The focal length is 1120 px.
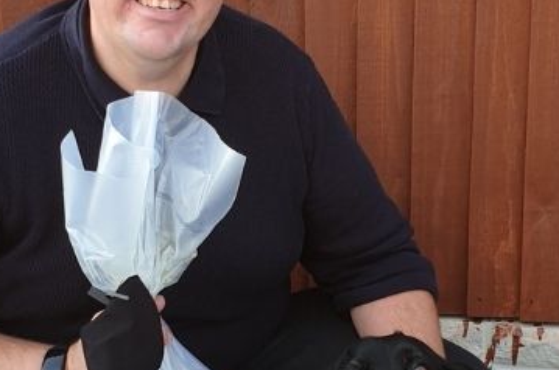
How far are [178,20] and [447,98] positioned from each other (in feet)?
3.05

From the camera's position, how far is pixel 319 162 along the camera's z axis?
96.0 inches

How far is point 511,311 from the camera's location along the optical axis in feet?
9.41

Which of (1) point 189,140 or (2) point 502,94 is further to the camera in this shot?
(2) point 502,94

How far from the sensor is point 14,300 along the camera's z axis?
2264mm

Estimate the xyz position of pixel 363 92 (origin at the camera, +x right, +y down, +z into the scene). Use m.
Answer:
(0.21, -0.23, 2.84)

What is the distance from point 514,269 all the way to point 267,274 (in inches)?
29.7

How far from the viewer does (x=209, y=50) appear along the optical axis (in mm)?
2382

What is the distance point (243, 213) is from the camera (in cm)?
234

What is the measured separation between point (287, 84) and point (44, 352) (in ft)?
2.54

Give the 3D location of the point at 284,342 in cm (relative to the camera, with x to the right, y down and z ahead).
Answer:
(1, 36, 253)

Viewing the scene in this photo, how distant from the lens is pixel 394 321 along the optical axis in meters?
2.41

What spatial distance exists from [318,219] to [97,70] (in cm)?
60

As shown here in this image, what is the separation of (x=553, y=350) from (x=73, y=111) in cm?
139

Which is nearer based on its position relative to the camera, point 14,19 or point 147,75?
point 147,75

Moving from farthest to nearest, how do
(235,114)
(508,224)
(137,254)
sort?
1. (508,224)
2. (235,114)
3. (137,254)

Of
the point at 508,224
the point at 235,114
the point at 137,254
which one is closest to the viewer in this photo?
the point at 137,254

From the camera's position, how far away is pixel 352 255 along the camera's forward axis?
98.8 inches

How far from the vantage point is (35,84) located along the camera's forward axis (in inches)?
86.6

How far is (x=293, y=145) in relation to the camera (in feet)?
7.89

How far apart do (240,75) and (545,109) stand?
2.63ft

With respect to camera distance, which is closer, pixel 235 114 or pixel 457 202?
pixel 235 114

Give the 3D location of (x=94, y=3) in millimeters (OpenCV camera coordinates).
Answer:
(-358, -350, 2158)
